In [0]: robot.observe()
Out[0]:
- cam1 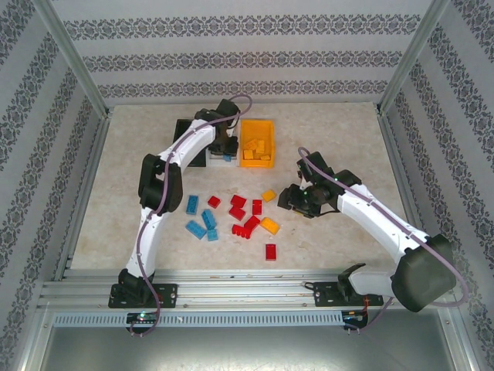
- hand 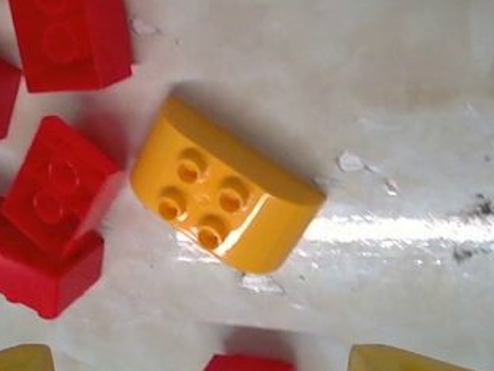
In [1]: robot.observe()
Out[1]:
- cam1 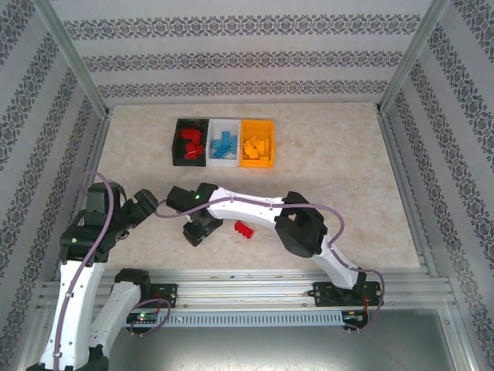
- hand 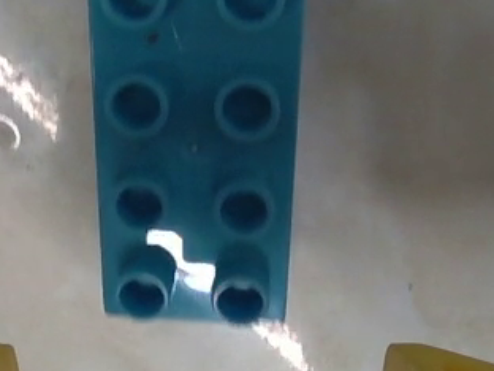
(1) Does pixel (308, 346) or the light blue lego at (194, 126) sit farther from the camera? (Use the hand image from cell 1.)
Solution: pixel (308, 346)
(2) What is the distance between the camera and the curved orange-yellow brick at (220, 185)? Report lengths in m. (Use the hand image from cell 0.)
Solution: 0.196 metres
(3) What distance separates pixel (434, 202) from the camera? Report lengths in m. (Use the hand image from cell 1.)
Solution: 0.121 metres
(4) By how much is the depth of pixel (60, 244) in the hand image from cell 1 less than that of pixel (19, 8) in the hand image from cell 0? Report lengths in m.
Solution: 0.069 metres
